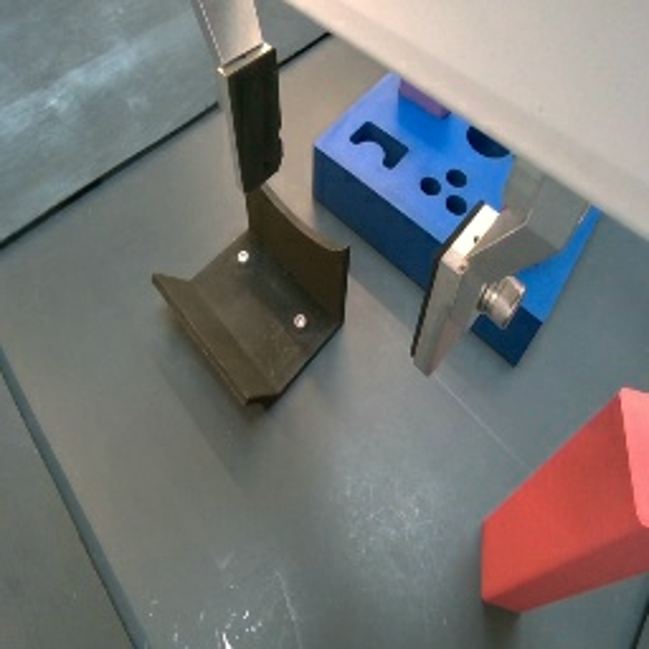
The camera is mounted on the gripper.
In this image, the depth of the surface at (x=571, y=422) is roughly 30.8cm.
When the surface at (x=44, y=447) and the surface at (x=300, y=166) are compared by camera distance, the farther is the surface at (x=300, y=166).
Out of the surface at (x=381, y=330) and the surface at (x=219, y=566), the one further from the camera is the surface at (x=381, y=330).
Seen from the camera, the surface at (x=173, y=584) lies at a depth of 25.8cm.
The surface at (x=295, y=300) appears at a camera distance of 34.8cm.
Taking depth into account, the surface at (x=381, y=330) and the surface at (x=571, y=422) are 15.8cm apart.
